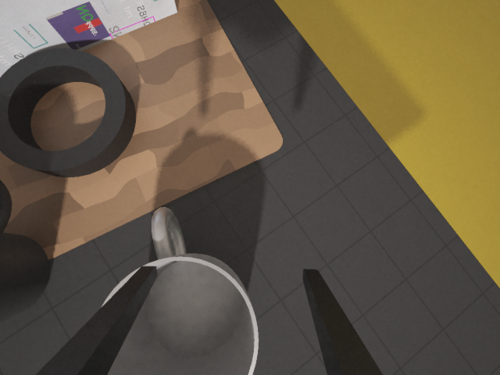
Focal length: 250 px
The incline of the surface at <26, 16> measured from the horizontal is 90°.
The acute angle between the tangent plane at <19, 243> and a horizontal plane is 85°.
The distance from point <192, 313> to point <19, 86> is 23.7 centimetres.
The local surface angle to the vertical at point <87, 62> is 90°.
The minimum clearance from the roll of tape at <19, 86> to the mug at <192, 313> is 7.3 centimetres.
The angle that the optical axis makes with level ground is 79°.
